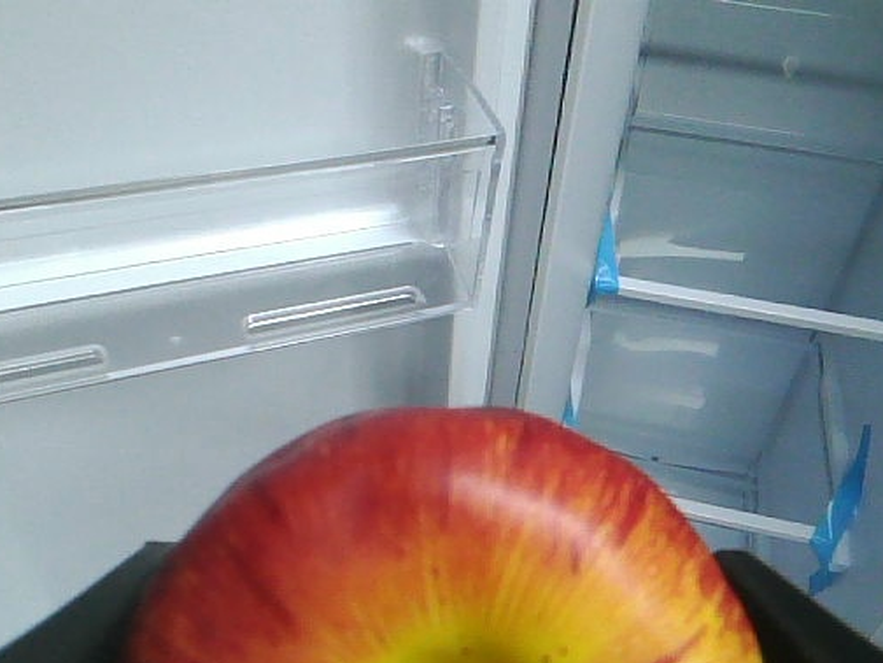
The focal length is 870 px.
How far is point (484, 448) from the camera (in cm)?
9.3
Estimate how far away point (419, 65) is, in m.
0.378
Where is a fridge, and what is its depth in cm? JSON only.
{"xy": [90, 253], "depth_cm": 36.0}
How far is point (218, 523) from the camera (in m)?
0.093
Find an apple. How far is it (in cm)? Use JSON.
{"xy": [444, 623], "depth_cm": 8.7}
